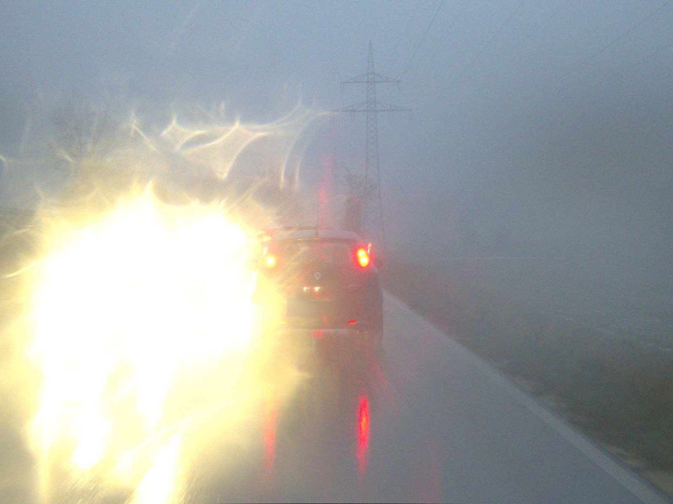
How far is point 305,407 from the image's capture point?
17.2 meters

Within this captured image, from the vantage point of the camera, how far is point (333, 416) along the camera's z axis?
17127 mm

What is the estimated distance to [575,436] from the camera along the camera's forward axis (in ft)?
34.5

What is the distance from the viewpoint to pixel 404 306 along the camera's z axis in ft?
56.1

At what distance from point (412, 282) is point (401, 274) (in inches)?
10.4

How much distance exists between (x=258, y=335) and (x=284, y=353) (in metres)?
0.38

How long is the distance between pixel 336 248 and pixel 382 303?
87cm

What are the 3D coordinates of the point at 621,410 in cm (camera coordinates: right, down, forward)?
(230, 128, 1166)

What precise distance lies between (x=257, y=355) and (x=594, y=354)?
4098 millimetres

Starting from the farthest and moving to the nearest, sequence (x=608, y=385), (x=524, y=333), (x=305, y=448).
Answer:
(x=524, y=333), (x=305, y=448), (x=608, y=385)

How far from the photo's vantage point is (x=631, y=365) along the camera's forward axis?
1475cm

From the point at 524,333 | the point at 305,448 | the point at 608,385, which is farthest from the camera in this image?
the point at 524,333

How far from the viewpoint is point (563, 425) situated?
35.9ft

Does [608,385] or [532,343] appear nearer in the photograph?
[608,385]

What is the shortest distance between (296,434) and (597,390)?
500 cm

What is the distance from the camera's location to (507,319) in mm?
20919

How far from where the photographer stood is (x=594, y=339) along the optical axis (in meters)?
17.5

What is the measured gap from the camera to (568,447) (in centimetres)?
1008

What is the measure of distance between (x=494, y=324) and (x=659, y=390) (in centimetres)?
821

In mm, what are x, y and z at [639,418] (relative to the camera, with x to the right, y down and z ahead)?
(2407, 1315, 11489)

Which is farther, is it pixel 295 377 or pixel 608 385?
pixel 295 377

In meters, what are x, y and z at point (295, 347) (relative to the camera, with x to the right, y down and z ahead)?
(-0.49, 1.13, 17.07)

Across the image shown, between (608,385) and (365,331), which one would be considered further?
(365,331)
